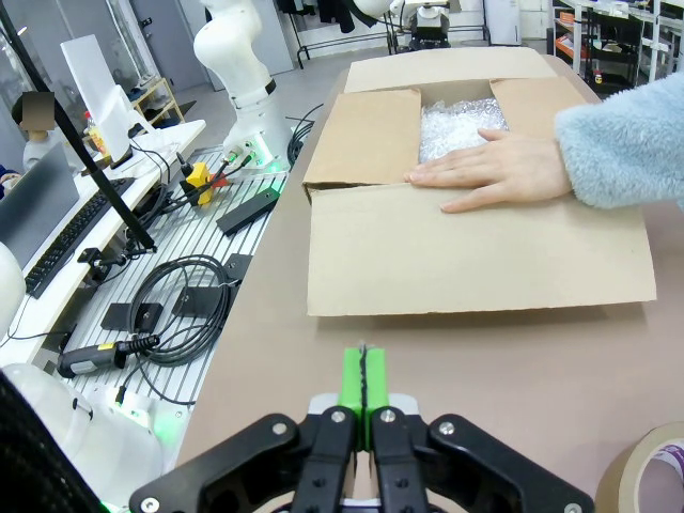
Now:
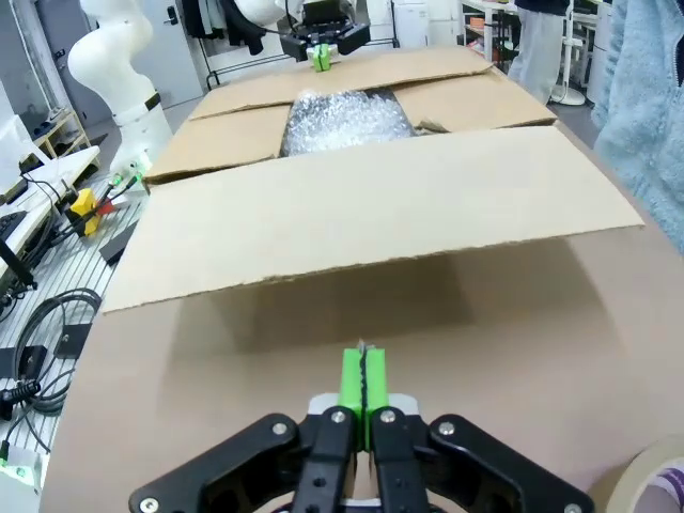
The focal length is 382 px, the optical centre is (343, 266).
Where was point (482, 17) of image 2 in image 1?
[572, 13]
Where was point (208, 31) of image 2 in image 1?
[299, 8]
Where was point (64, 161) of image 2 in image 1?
[169, 132]
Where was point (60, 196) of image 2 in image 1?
[170, 165]
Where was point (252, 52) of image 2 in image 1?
[343, 30]
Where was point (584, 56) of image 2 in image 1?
[669, 60]
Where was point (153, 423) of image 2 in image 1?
[303, 375]
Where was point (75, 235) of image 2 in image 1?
[188, 204]
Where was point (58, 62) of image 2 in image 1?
[144, 30]
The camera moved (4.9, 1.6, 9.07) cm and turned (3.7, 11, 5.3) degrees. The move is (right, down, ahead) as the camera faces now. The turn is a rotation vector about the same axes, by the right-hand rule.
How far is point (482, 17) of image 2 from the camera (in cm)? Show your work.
Same point in image 1: (572, 13)
Lens distortion: too large to triangulate
Depth ≈ 257.4 cm
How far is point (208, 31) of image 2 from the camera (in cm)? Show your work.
Same point in image 1: (299, 8)
Lens distortion: too large to triangulate
Depth ≈ 316.0 cm
